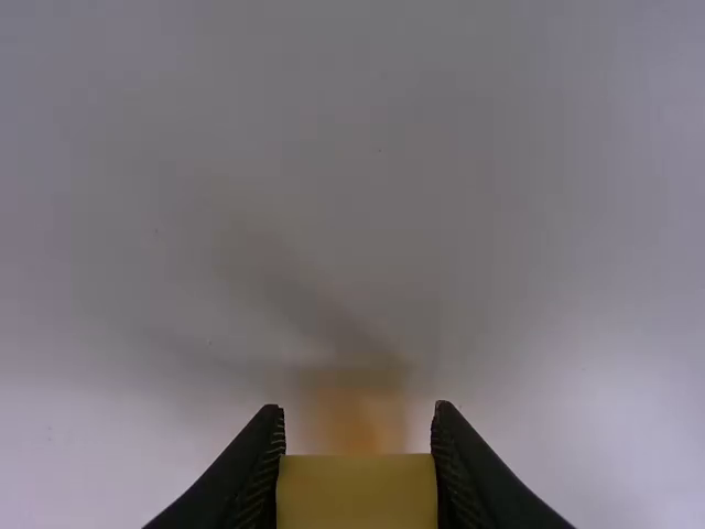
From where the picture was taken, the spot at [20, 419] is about 11.5 centimetres away.
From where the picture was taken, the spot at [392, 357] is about 10.5 centimetres away.
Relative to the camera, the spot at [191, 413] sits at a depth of 11.4 centimetres.
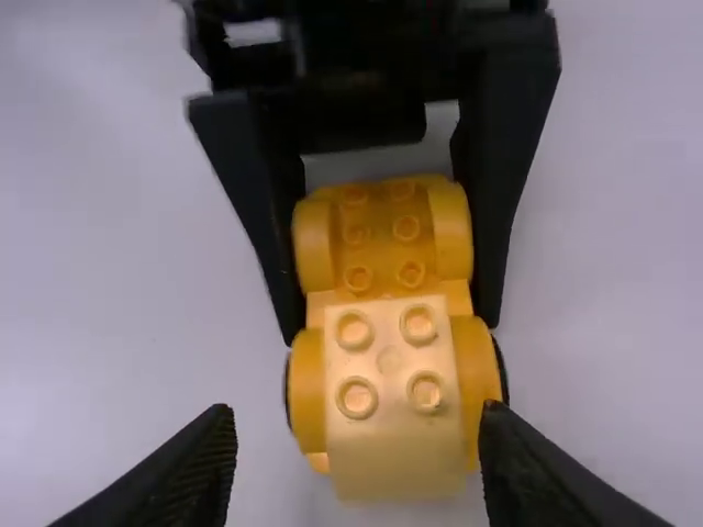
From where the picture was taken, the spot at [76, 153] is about 21.5 centimetres away.
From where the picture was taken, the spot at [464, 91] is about 12.0 centimetres away.
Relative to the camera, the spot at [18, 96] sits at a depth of 24.5 centimetres.
